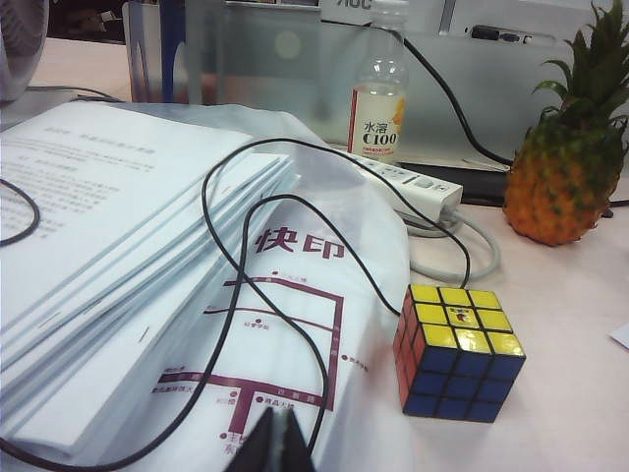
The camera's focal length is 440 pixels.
teleop check: sideways distance from claw to the pineapple near column 565, row 177?
A) right 23.6 cm
B) left 23.6 cm
A
How far forward of the tool tip is the pineapple near column 565, row 177, along the tool axis?
A) 33.8 cm
B) 21.7 cm
A
how far do I still have to push forward to be even with the power strip near column 413, row 188
A) 11.7 cm
B) 35.9 cm
C) 20.5 cm
D) 6.7 cm
B
Please say whether the power strip near column 413, row 188 lies to the right of the robot's hand.
A) Yes
B) No
A
